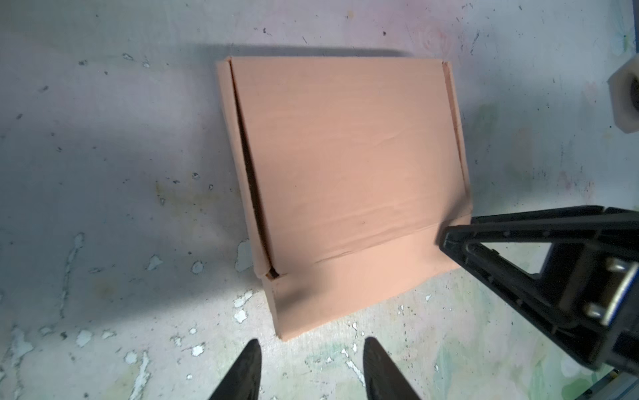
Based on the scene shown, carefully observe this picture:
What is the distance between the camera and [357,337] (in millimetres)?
180

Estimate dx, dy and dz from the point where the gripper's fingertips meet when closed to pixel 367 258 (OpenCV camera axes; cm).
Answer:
(3.4, -2.9, 3.8)

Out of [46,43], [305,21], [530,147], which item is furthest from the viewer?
[530,147]

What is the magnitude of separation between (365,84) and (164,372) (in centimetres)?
20.1

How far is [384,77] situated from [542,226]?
11.3 centimetres

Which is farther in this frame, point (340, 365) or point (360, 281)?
point (340, 365)

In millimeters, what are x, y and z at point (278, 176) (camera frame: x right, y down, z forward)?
(-17, -20, 115)

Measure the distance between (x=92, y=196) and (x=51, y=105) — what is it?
1.88 inches

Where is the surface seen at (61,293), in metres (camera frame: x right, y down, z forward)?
(-0.133, 0.037, 0.119)

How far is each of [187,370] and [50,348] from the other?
0.069 metres

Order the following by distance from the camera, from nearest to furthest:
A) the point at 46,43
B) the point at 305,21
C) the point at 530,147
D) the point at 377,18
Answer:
the point at 46,43 → the point at 305,21 → the point at 377,18 → the point at 530,147

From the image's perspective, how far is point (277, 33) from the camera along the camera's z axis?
159 millimetres

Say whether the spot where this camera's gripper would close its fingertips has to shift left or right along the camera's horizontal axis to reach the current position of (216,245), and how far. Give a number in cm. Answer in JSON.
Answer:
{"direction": "left", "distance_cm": 6.0}

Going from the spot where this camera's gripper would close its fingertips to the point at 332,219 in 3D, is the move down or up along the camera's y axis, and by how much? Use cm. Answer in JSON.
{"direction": "up", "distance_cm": 5.0}

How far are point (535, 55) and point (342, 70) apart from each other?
0.961 ft

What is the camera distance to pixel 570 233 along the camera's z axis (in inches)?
4.14

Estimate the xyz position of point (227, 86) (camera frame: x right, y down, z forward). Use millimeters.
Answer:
(-41, -60, 110)

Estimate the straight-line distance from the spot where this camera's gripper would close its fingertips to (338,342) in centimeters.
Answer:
9.1

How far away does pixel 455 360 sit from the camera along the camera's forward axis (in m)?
0.218

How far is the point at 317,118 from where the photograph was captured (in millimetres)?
123

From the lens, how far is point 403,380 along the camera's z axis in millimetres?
70

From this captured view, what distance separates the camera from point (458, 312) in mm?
219

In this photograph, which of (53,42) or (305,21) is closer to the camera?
(53,42)

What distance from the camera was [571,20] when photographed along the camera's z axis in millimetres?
286

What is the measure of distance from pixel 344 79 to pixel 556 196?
324 millimetres

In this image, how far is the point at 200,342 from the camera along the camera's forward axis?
0.142m
